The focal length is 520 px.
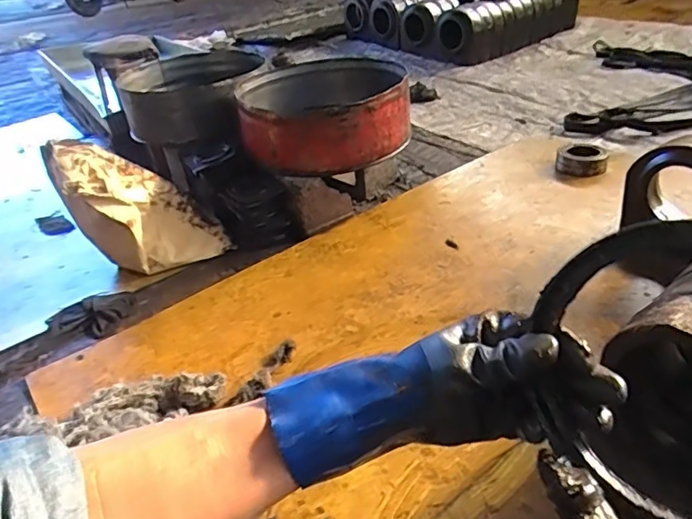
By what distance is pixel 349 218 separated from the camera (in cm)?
175.9

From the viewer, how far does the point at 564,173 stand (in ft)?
6.300

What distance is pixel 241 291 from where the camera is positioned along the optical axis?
57.71 inches

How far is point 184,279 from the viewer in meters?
1.562

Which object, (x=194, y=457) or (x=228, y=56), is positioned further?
(x=228, y=56)

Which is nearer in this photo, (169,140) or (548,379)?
(548,379)

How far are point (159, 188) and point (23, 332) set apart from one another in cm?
52.9

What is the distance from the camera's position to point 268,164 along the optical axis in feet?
5.119

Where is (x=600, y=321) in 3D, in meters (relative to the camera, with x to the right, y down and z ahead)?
(0.628, 0.153, 1.295)

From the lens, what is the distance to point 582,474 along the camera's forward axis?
34.5 centimetres

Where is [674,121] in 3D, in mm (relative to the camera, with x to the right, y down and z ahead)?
(1405, -592, 2244)

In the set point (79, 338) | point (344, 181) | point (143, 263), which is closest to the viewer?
point (79, 338)

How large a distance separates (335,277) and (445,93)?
1599 mm

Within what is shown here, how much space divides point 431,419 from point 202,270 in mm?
1307

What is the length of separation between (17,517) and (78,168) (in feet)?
3.805

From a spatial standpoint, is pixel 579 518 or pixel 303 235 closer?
pixel 579 518

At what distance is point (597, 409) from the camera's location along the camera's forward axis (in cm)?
35.5

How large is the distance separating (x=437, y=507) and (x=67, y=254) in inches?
54.80

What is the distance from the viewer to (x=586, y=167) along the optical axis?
1881 millimetres

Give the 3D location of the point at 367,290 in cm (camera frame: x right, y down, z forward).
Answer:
(5.9, 8.4, 143.6)

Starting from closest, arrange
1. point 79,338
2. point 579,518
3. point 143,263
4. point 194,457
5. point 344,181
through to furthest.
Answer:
point 579,518
point 194,457
point 79,338
point 143,263
point 344,181

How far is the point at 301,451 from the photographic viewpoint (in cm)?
37.1

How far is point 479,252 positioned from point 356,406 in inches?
48.97
